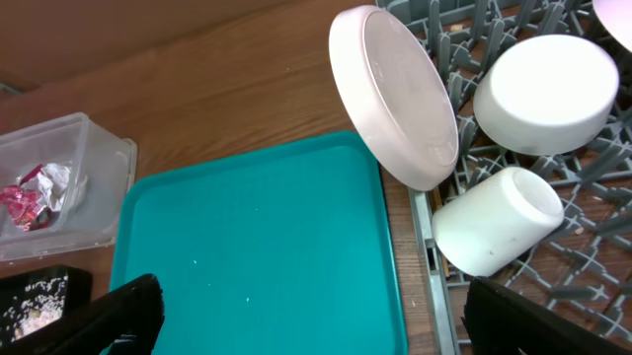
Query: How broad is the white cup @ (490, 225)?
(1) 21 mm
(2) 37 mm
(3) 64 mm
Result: 3
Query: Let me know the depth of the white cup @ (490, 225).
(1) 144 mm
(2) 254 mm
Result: 2
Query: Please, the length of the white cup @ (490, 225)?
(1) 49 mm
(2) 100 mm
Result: 2
